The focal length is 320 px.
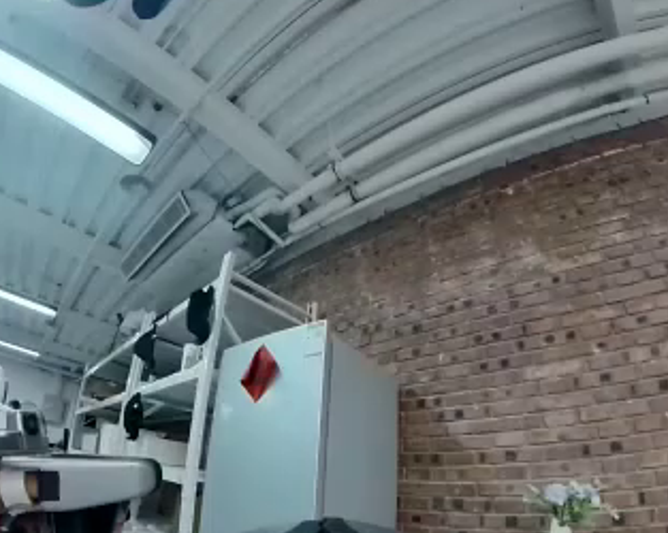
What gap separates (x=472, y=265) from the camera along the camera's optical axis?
57.04 inches

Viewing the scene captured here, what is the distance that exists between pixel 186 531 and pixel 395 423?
0.911 metres

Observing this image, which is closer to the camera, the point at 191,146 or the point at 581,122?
the point at 581,122

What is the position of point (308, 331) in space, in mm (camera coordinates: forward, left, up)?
(981, 79, -196)

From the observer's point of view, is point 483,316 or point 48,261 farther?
point 48,261

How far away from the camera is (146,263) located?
2.602 m

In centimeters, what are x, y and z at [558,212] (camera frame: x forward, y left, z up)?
(131.5, -96.7, 28.8)

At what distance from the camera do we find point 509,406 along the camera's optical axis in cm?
102.6

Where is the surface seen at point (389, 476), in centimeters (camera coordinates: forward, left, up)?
(100.9, -21.6, -76.0)

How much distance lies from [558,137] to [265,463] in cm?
192.3

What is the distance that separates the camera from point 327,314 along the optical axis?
1878mm

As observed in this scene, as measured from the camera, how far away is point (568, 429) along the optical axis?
2.820 feet

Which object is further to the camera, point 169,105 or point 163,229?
point 163,229

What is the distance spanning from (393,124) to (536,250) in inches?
42.17

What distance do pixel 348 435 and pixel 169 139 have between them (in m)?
2.108

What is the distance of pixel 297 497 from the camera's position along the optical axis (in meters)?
0.689

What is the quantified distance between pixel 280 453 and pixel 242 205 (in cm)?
182.0

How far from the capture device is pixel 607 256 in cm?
108.6

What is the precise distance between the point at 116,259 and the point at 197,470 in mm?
2743

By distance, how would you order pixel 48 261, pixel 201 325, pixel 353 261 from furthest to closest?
pixel 48 261 → pixel 353 261 → pixel 201 325

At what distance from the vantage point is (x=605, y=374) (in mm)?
884

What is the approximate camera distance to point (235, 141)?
1.863 m

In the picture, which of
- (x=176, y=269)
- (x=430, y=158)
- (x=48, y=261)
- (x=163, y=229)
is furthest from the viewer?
(x=48, y=261)
